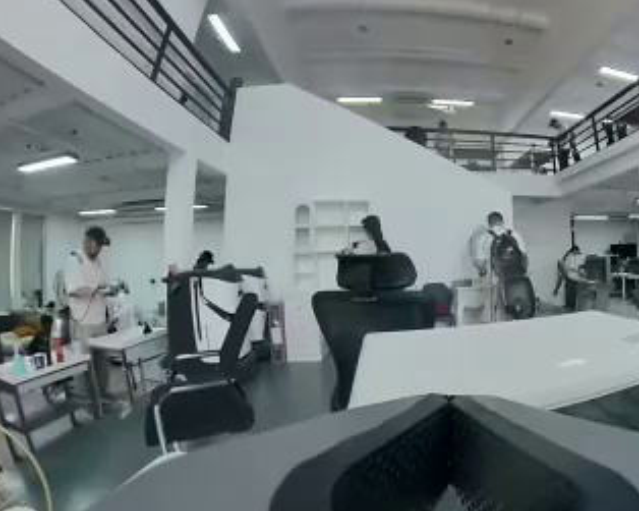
**From the camera, how far is point 440,68? Roughly is fine. Write numbers in words.**
six hundred seventy-three centimetres

**Please determine whether point 585,304 is closer to the camera than point 285,261. Answer yes or no.**
no

**checking depth order, point 308,408 or point 338,117 nearer the camera?**
point 308,408

**Is point 538,127 in excess of 1500 centimetres from the lens? Answer yes or no.**
no

**Camera-to-point 408,281 range? Roughly is fine. Write numbers in words.**
one hundred nineteen centimetres

